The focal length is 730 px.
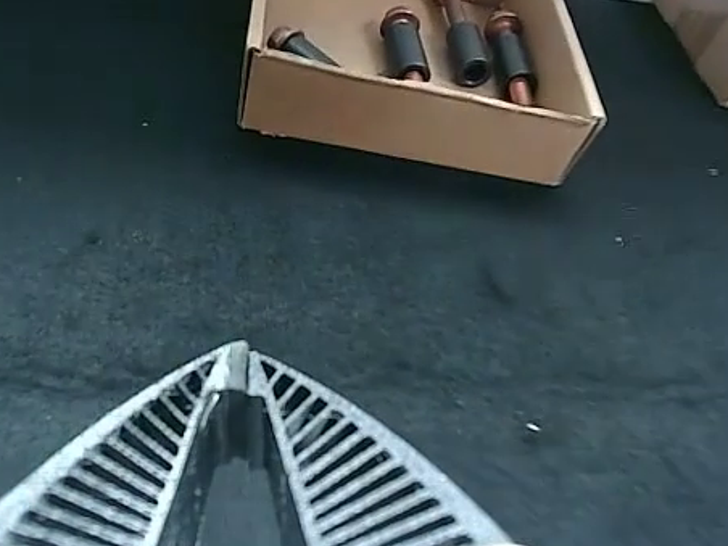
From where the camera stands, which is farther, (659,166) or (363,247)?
(659,166)

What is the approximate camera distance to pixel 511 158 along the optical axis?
1.095 ft

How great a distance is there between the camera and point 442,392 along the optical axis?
260mm

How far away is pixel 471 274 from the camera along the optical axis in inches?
11.74

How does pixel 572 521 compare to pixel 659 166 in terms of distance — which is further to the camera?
pixel 659 166

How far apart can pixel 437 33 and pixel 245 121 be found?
0.160 meters

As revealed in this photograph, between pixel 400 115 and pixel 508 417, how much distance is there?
0.132 meters

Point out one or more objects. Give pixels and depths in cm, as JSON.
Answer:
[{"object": "cardboard box", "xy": [409, 134], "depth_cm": 32.1}]

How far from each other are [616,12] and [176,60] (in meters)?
0.287

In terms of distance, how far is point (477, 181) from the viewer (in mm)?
337

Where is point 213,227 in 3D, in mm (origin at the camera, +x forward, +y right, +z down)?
(276, -57, -17)

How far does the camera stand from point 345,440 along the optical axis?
0.102 meters

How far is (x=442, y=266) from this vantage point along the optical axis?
29.7cm

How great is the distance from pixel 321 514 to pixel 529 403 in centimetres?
19.0

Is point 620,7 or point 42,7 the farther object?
point 620,7

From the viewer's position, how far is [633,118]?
0.396 m

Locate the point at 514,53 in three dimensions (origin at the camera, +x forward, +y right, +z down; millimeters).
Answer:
(400, 81, -118)

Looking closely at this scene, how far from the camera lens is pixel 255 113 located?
30.9cm
